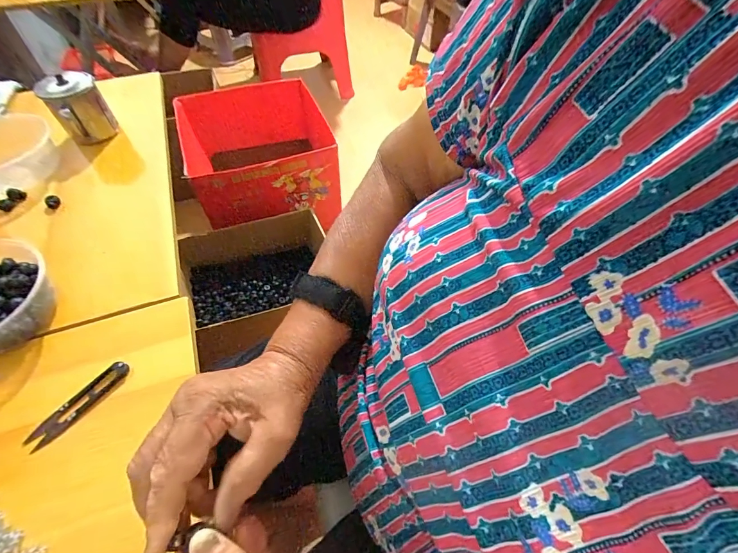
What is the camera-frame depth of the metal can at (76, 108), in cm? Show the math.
Edges: (54, 75), (108, 140)
Actual size across the line of sight ≈ 13.7 cm
Size in the image = √((108 - 54)² + (140 - 75)²) = 85 px
Focal length ≈ 360 px
Depth = focal length · actual size / size in the image = 360 · 13.7 / 85 = 58.0 cm
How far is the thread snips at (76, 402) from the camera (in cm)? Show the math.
Edges: (29, 452), (130, 367)
Actual size across the line of sight ≈ 13.3 cm
Size in the image = √((130 - 29)² + (452 - 367)²) = 132 px
Depth = focal length · actual size / size in the image = 360 · 13.3 / 132 = 36.3 cm
